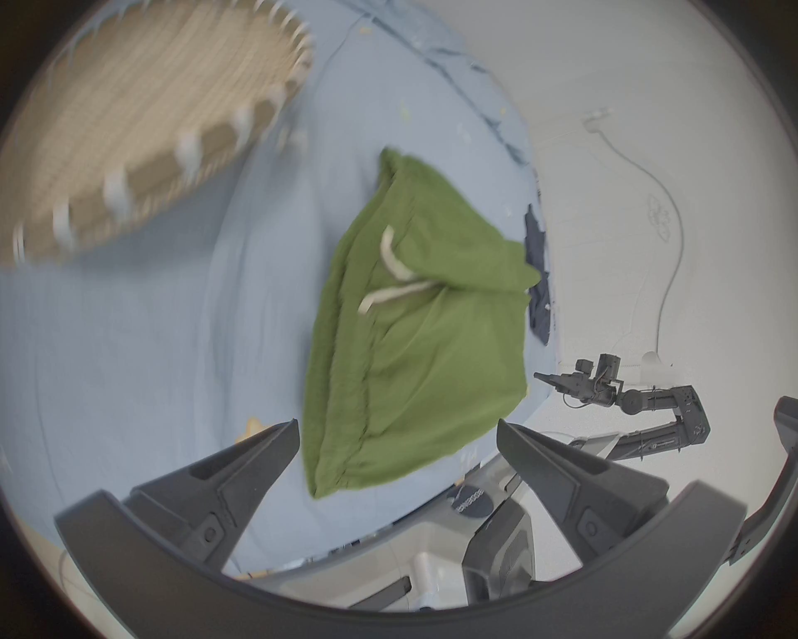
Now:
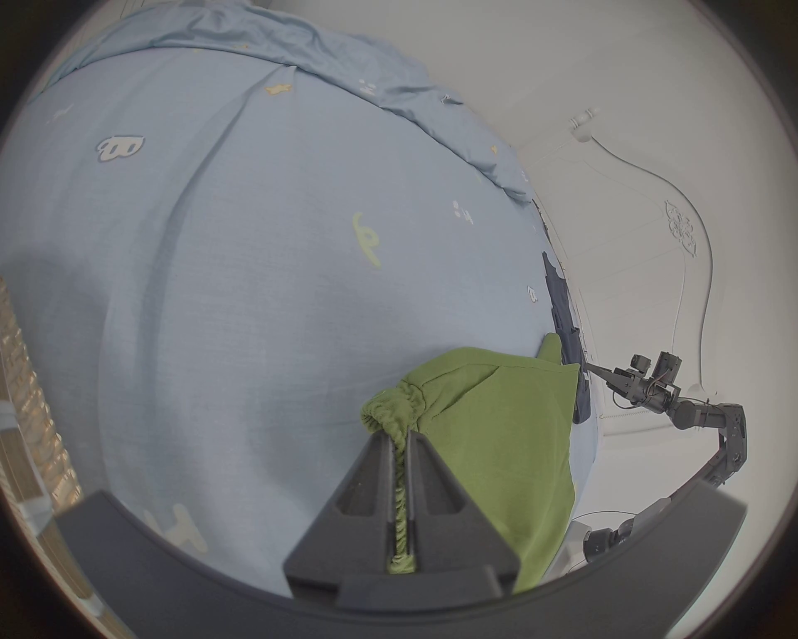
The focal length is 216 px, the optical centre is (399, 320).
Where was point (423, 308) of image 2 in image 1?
[428, 151]
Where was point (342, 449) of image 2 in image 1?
[381, 167]
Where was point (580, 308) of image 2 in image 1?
[555, 266]
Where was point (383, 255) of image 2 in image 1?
[412, 121]
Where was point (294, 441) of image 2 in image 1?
[362, 149]
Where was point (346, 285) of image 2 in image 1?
[393, 120]
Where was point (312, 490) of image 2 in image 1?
[363, 171]
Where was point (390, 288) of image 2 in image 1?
[413, 133]
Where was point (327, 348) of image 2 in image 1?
[383, 133]
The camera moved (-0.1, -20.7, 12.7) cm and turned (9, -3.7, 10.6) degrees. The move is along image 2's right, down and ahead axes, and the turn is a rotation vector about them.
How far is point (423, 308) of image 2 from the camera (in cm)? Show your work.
In image 1: (428, 151)
Lens distortion: too large to triangulate
Depth by eye: about 18.7 cm
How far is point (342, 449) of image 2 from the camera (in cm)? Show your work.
In image 1: (381, 167)
Lens distortion: too large to triangulate
Depth by eye: about 11.2 cm
